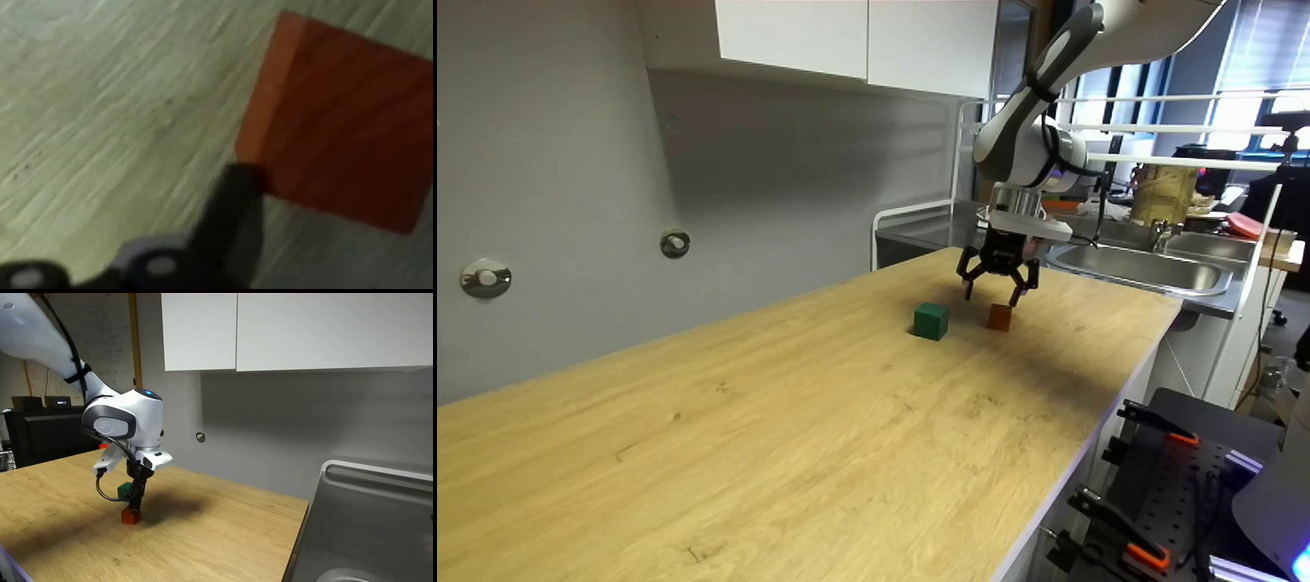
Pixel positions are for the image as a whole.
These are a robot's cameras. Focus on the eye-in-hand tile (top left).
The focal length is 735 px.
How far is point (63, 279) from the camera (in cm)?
10.7
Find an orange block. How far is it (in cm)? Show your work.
Pixel: (359, 123)
Edges: (317, 211), (376, 42)
Span in pixels = √((376 − 317)² + (211 − 42)²) = 179 px
Actual span ≈ 3.9 cm
Depth = focal length × actual span / span in pixels = 735 × 3.9 / 179 = 16.0 cm
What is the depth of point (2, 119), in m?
0.178
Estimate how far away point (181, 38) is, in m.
0.182
